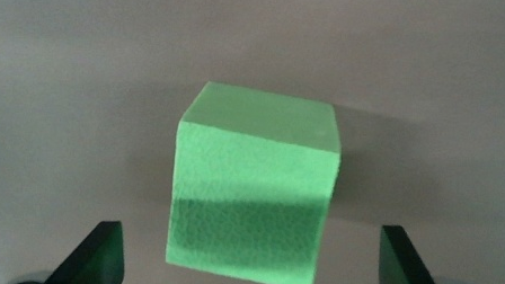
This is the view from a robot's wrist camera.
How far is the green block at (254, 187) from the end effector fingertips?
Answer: About 27 millimeters.
